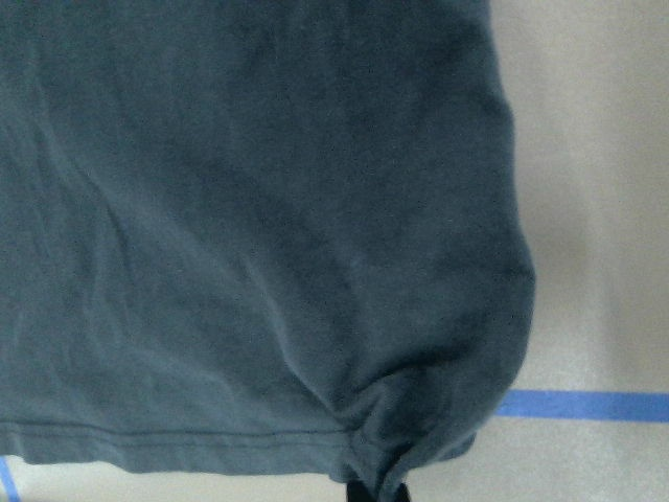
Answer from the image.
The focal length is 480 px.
Operator: How far does the camera sit from the spot at pixel <509, 240>? Reply in plain English.
Robot: 5.7 in.
Operator: Report the depth value at the spot at pixel <451, 371>. Reply in plain English.
Robot: Somewhere near 5.9 in.
Operator: Could you estimate how far the spot at pixel <151, 248> is from the camera? Reply in plain English.
Robot: Somewhere near 7.6 in.
Operator: what depth is the spot at pixel <375, 266> at
Reply in plain English.
Robot: Close to 6.3 in.
Operator: Could you tell me how far apart the spot at pixel <543, 347> and the spot at pixel <451, 371> really are? Reply in plain English.
Robot: ~1.2 in
Operator: Can you tell if the spot at pixel <512, 288> is more than 3 in away from the camera? (Y/N)
Robot: Y
Operator: I'd like the distance from the camera to the spot at pixel <543, 347>. Reply in plain English.
Robot: 6.0 in from the camera.
